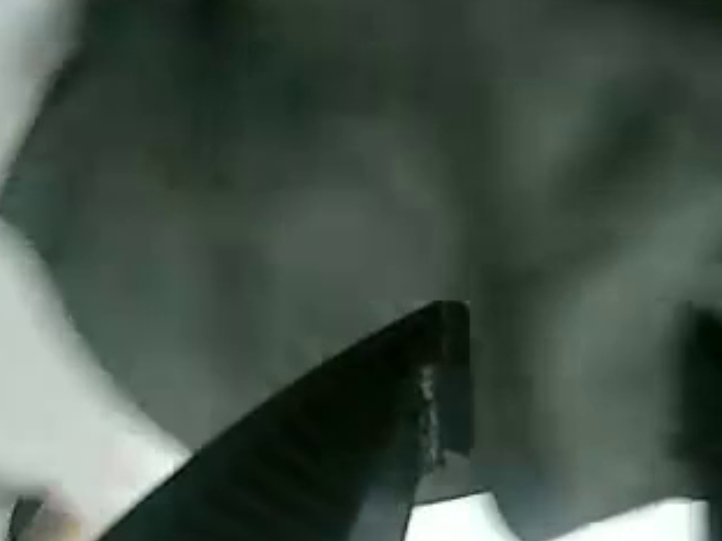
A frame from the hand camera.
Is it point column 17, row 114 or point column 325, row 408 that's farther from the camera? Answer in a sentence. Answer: Point column 17, row 114 is more distant.
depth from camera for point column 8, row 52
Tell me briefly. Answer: 18.5 cm.
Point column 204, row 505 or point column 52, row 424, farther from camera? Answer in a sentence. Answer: Point column 52, row 424 lies farther out.
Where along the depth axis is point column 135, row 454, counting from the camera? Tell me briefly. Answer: About 23.4 cm from the camera.
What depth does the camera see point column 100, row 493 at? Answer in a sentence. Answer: The camera is 24.3 cm from point column 100, row 493.
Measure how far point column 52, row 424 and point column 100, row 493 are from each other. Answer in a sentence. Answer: They're about 2.1 cm apart.
